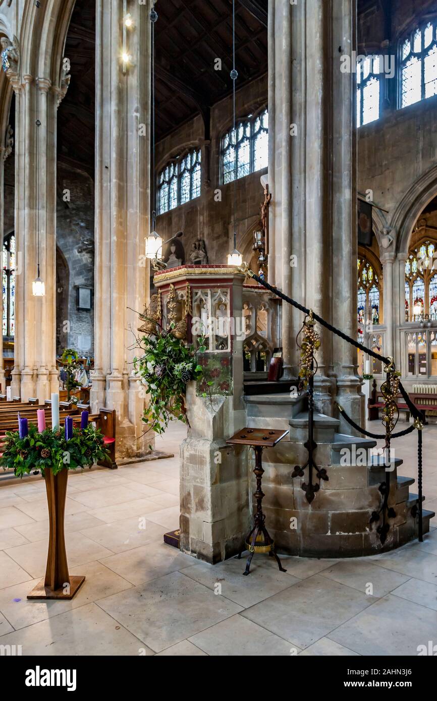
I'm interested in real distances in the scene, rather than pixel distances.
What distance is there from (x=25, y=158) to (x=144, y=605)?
39.3 ft

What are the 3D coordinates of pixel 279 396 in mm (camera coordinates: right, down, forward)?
(554, 413, 4234)

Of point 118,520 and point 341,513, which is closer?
point 341,513

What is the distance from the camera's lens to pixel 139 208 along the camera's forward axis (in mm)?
8250

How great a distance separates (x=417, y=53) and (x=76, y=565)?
16.3 m

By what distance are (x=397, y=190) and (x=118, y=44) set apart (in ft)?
30.5

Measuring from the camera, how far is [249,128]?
1802 cm

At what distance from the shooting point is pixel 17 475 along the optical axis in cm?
336

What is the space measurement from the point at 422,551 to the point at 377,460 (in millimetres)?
839

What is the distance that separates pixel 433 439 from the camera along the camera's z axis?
9.77 metres

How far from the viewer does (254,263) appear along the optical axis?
19.2m

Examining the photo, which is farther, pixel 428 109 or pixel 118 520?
pixel 428 109

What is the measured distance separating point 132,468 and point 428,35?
14866mm

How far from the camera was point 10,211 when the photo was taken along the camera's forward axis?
22078 mm

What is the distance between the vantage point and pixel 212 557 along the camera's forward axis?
372cm

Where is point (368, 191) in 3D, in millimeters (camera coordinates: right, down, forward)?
(4678, -4945, 14602)

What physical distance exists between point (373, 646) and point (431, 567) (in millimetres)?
1325

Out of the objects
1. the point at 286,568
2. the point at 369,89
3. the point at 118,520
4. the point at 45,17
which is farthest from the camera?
the point at 369,89

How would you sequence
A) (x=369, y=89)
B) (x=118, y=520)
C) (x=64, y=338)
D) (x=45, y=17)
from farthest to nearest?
1. (x=64, y=338)
2. (x=369, y=89)
3. (x=45, y=17)
4. (x=118, y=520)

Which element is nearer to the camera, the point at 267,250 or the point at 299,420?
the point at 299,420

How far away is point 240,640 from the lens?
8.58ft

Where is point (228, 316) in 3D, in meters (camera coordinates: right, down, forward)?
(0.09, -0.29, 4.02)

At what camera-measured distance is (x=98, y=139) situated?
8.44 meters
